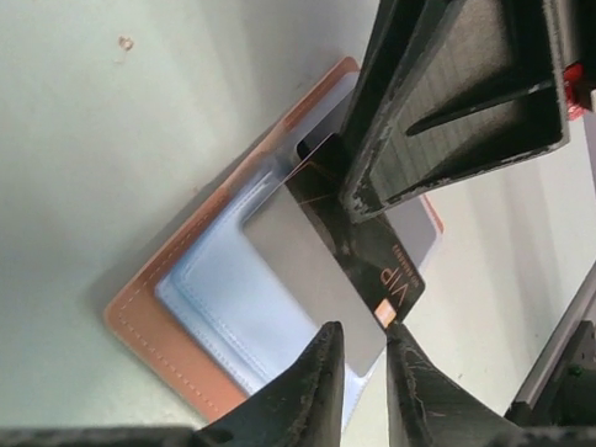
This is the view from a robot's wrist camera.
fingertip distance (the black VIP credit card @ (365,245)): 8.1cm
